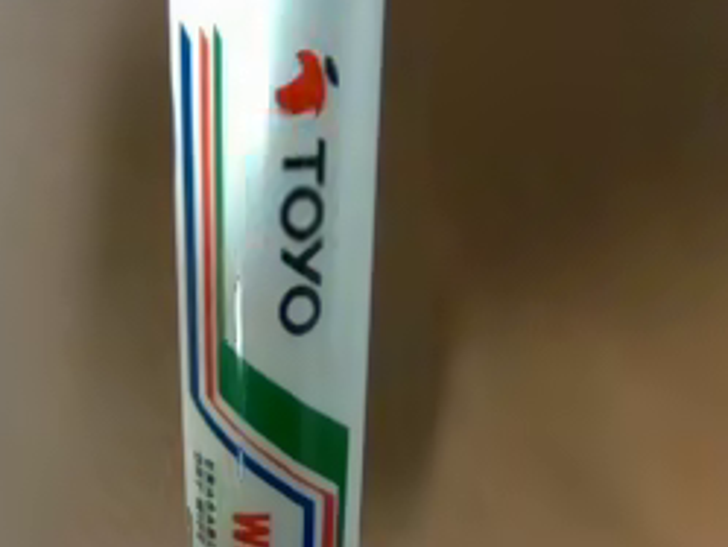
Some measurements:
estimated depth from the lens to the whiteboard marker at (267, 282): 2.7 in
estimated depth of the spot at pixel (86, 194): 4.0 in
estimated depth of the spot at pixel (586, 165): 4.6 in
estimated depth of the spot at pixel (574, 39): 4.4 in
